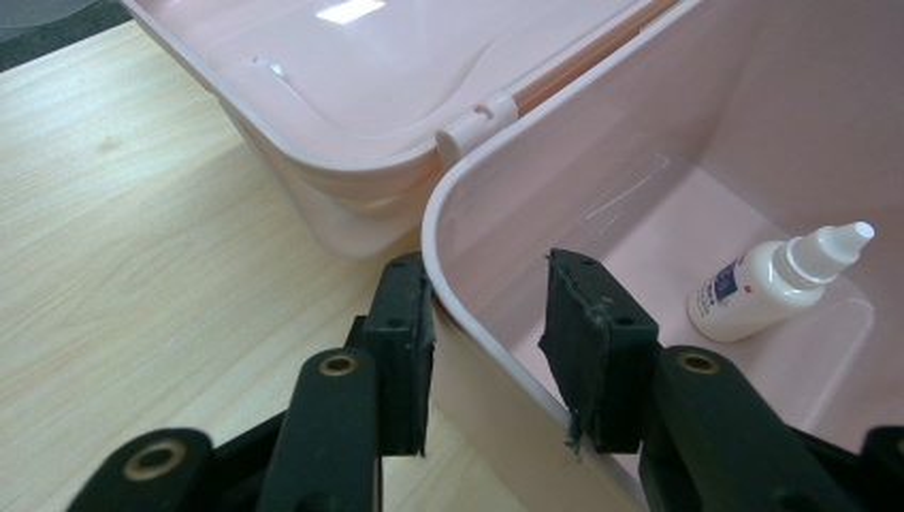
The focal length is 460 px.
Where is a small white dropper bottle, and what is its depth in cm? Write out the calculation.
Pixel: (775, 284)
Opposite edges: (691, 321), (872, 231)
Apparent size = sqrt((872 - 691)**2 + (321 - 231)**2) = 202 px
Physical size ~ 8.2 cm
Distance = focal length * physical size / apparent size = 460 * 8.2 / 202 = 18.7 cm
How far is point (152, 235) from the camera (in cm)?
22.7
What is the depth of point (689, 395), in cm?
6.1
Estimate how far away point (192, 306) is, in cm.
21.4
